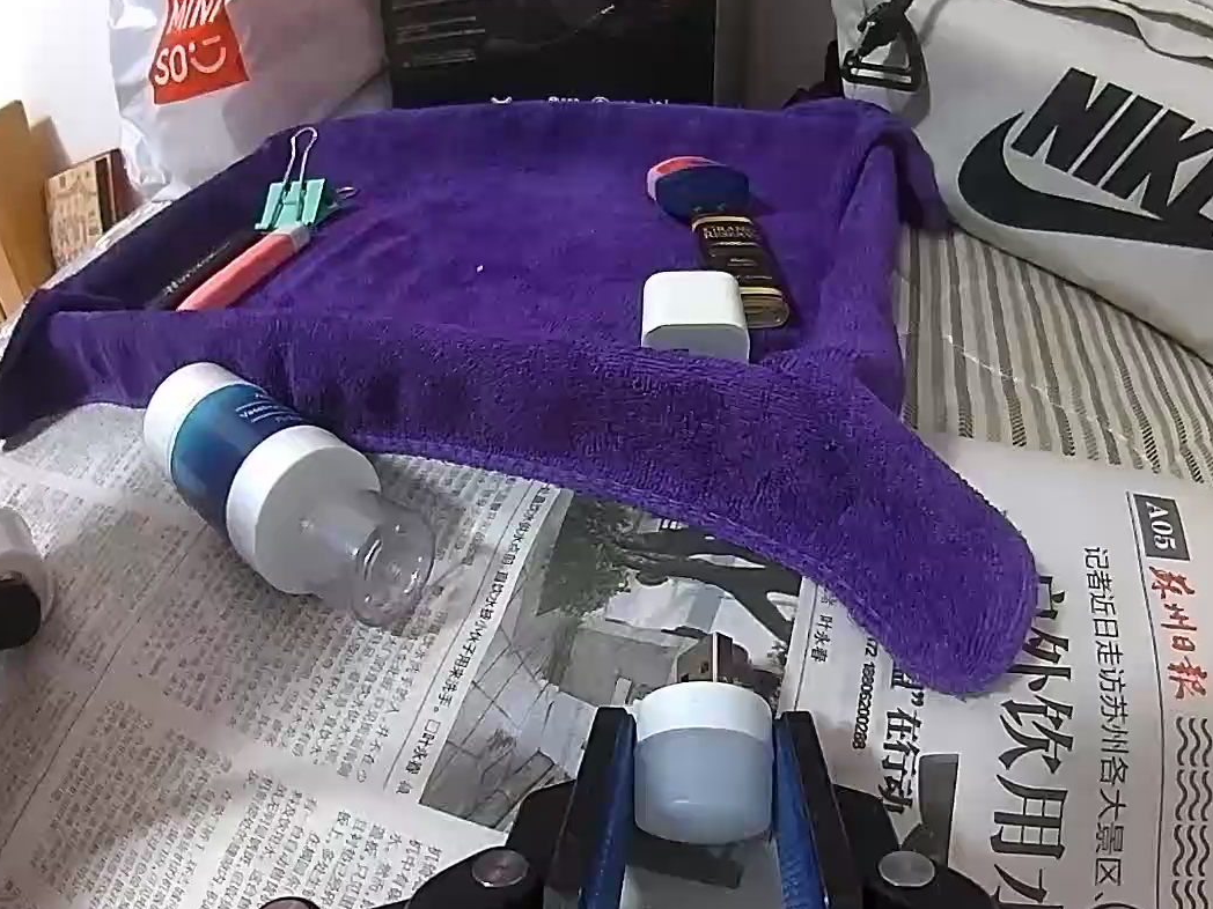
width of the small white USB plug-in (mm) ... 21
